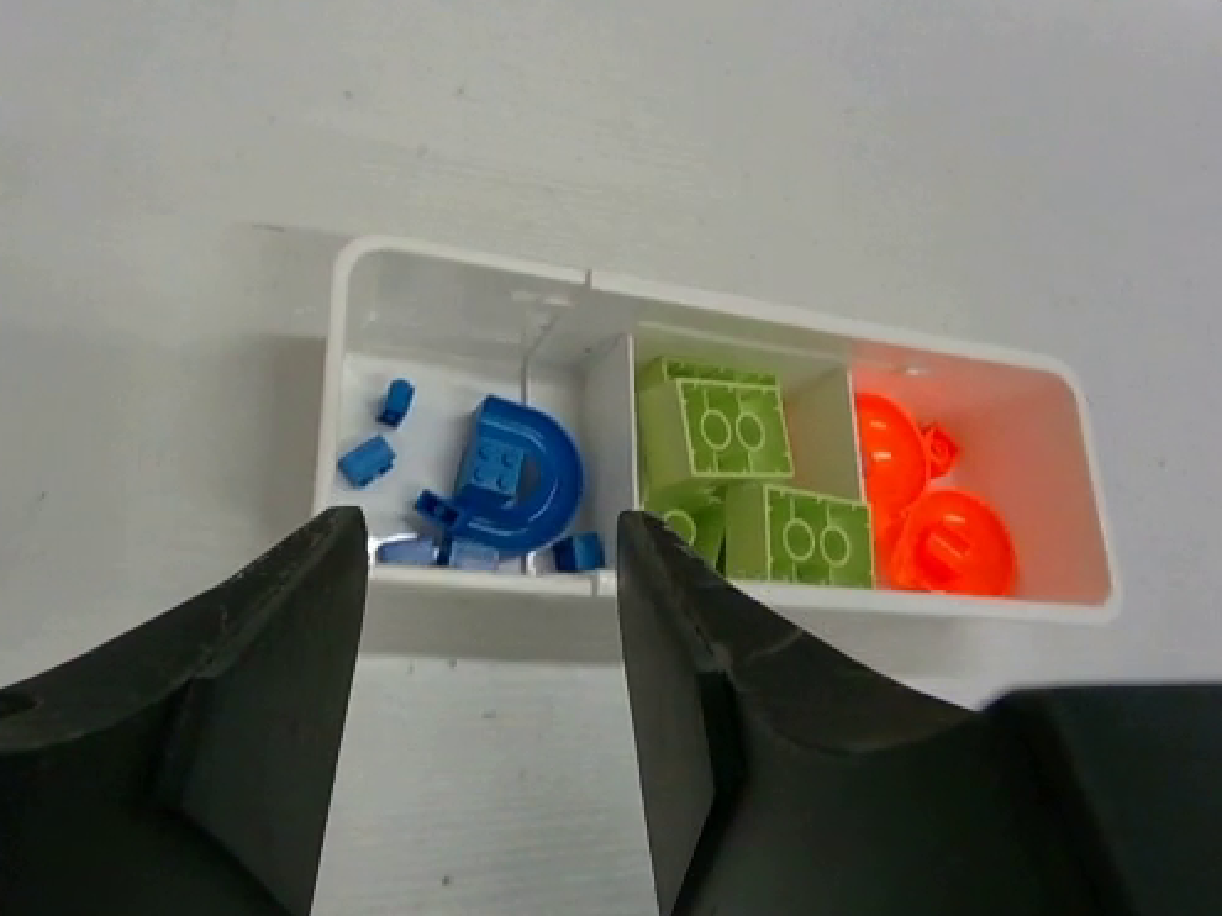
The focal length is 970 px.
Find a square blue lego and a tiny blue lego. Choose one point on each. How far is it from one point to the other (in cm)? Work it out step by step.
Square blue lego: pixel (490, 467), depth ≈ 30.6 cm
Tiny blue lego: pixel (374, 455), depth ≈ 30.6 cm
Difference across the image ≈ 3.7 cm
Depth difference = 30.6 - 30.6 = 0.0 cm
Total distance = √(difference across the image² + depth difference²) = √(3.7² + 0.0²) = 3.7 cm
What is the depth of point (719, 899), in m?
0.076
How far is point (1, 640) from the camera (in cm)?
26.1
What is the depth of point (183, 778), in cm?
7.2
